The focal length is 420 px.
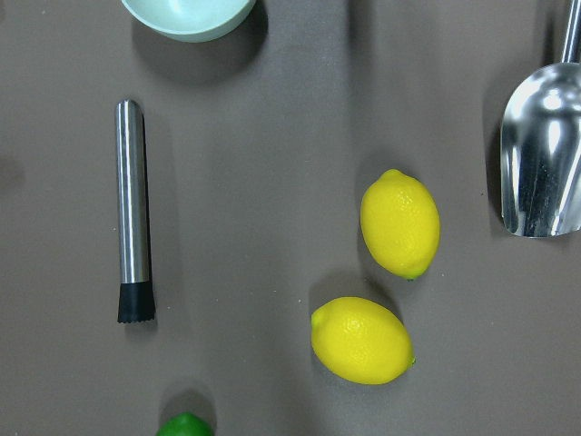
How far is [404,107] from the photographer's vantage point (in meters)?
0.397

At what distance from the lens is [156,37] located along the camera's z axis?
0.415m

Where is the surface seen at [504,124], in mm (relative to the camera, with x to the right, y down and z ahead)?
(186, -80, 367)

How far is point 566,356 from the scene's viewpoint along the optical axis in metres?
0.375

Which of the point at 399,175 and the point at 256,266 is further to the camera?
the point at 256,266

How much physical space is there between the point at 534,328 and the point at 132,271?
366mm

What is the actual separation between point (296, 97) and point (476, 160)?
0.586 ft

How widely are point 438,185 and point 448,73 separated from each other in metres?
0.108

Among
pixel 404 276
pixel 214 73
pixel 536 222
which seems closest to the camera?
pixel 404 276

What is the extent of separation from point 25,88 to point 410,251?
0.402 m

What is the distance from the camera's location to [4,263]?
0.409 m

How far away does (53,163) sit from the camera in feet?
1.354

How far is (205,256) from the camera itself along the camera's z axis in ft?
1.307

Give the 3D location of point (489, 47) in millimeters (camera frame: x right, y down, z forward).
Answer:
(187, -160, 396)

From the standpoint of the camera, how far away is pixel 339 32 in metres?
0.405

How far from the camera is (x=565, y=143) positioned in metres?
0.361

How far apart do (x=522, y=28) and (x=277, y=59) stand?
234 millimetres

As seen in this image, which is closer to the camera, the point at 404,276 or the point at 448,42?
the point at 404,276

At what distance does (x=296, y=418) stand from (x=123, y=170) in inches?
10.93

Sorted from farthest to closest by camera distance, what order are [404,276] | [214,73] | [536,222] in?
[214,73]
[536,222]
[404,276]

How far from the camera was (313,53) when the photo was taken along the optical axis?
0.405 metres

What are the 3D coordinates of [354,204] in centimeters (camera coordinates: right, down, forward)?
(5.9, -1.1, 39.4)

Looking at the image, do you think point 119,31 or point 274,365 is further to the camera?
point 119,31
